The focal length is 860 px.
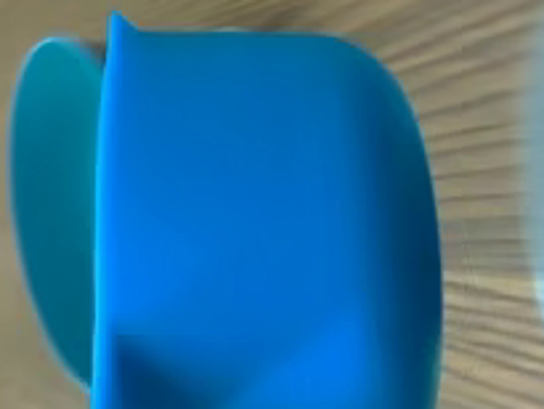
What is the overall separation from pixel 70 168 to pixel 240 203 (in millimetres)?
372

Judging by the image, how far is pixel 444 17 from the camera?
1.097 feet

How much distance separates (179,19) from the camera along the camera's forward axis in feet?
1.605

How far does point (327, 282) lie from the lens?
0.367 feet

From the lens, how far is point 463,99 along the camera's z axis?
33.3 cm

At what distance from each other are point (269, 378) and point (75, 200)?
37.9cm

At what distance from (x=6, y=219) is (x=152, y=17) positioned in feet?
1.157

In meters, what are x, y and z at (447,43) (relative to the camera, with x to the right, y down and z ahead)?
(0.063, -0.060, 0.335)

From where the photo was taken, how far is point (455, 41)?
1.091 feet

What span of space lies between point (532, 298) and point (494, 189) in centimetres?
4.0

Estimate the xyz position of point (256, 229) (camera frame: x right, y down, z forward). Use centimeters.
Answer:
(-0.2, 0.3, 11.0)

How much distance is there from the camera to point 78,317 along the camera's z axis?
1.466 feet

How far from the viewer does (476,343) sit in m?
0.345

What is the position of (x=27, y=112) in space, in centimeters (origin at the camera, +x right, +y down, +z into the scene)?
(-12.9, -4.8, 44.1)

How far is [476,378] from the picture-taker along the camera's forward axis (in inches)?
13.69

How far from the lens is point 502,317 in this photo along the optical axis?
1.092 ft
